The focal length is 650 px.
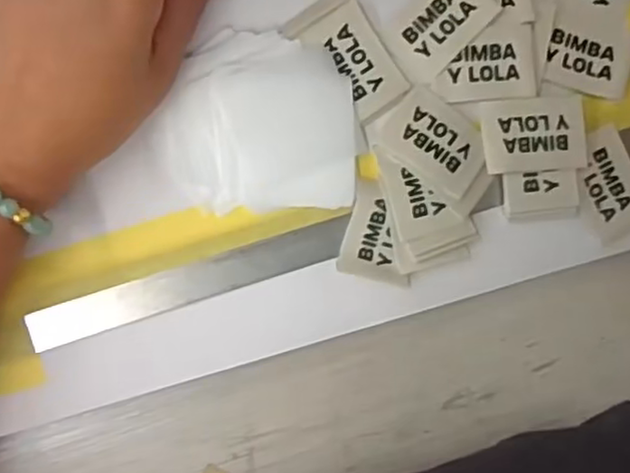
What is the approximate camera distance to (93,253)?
291 millimetres

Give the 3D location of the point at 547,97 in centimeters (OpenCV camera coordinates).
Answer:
(10.9, -6.5, 30.6)

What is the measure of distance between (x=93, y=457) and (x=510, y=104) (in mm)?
262

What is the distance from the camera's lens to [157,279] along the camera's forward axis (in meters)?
0.298

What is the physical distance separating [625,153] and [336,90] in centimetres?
14.3

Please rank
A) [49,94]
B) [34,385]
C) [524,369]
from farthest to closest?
[524,369], [34,385], [49,94]

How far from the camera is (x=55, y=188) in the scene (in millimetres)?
261

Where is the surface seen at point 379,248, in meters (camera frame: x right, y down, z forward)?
(0.030, 0.005, 0.304)

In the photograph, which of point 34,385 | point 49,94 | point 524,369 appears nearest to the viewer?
point 49,94

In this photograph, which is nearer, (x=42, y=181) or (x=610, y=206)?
(x=42, y=181)

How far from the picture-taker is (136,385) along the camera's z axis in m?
0.301

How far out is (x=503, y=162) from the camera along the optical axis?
0.990 feet

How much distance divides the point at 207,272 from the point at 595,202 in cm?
18.8

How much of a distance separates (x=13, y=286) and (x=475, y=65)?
23.1 cm

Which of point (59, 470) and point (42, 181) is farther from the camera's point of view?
point (59, 470)

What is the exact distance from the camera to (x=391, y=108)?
0.303m

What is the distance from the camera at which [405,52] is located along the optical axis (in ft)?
0.993

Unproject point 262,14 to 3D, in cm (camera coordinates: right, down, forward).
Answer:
(-2.4, -10.2, 29.9)

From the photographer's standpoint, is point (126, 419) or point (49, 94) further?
point (126, 419)

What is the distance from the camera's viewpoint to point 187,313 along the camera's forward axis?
302mm

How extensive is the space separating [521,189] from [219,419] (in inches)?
7.22

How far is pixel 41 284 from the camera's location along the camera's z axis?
288 mm

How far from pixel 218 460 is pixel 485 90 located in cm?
22.0
